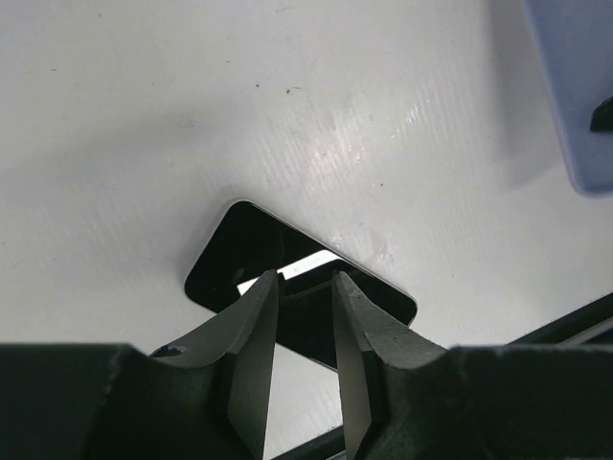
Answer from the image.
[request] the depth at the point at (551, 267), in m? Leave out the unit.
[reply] 0.276
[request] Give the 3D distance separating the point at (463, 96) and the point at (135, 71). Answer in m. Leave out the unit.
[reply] 0.197
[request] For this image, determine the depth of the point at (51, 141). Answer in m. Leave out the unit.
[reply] 0.198
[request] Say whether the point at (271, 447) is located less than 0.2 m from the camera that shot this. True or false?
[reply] False.
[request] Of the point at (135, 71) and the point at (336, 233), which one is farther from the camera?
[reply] point at (336, 233)
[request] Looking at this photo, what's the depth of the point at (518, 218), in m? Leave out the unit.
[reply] 0.263
